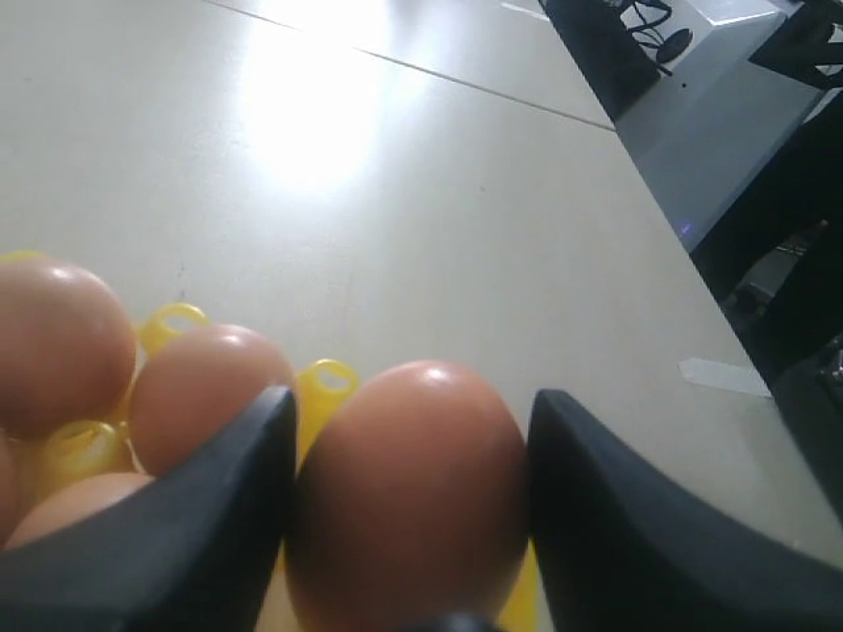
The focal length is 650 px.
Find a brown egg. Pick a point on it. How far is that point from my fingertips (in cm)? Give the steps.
Where the fingertips would meet: at (427, 459), depth ≈ 12.0 cm
Brown egg: at (408, 533), depth ≈ 9.7 cm
Forward = object depth - fingertip depth = 9.7 - 12.0 = -2.3 cm
Right of the fingertips ≈ -0.3 cm
Down from the fingertips ≈ 0.5 cm
Straight-line distance = √(forward² + right² + down²) = √((-2.3)² + (-0.3)² + 0.5²) = 2.4 cm
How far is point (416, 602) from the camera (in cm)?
9.6
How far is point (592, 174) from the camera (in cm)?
51.0
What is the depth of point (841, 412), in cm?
32.0
